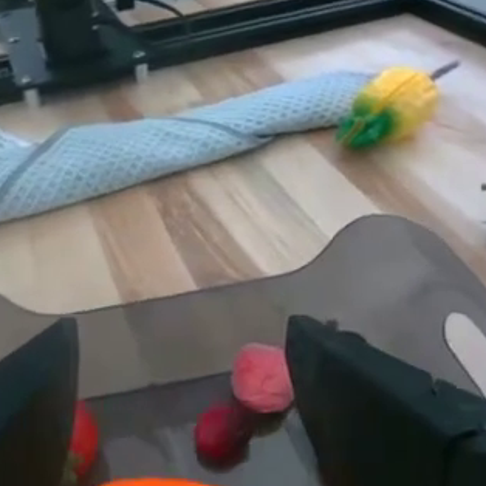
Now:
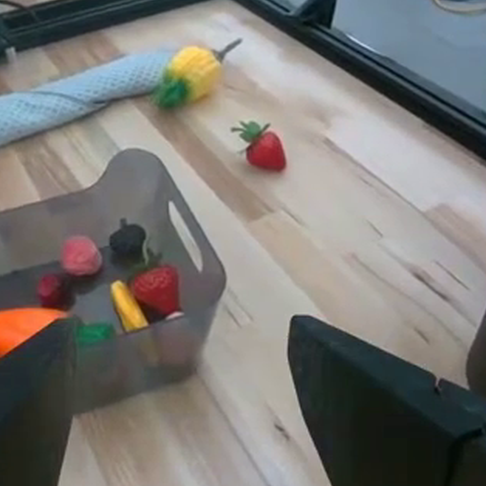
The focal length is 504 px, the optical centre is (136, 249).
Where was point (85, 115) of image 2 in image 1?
[244, 152]
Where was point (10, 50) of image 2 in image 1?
[140, 67]
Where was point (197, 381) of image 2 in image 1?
out of view
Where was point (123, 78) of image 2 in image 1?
[296, 106]
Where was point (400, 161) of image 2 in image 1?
out of view
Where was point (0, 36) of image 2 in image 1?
[137, 49]
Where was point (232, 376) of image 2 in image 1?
out of view
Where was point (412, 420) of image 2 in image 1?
on the gripper
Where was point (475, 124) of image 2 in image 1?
out of view
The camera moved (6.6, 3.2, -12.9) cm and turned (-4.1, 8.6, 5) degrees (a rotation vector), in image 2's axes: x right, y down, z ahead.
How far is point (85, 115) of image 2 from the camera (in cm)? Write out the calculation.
In image 1: (244, 152)
Lens distortion: small
Without the rotation = (244, 152) rotated by (4.1, -8.6, -5) degrees = (158, 110)
Parallax in x = 158 - 85 = 73 px
Pixels from centre = 158 - 136 = 22 px
Depth = (focal length * move right - pixels from centre * move ahead) / parallax = (504 * 6.6 - 22 * (-12.9)) / 73 = (3326.4 - (-283.8)) / 73 = 3610.2 / 73 = 49.5 cm
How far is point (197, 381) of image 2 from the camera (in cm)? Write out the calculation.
In image 1: out of view, so can't triangulate
Depth by eye: about 31.0 cm
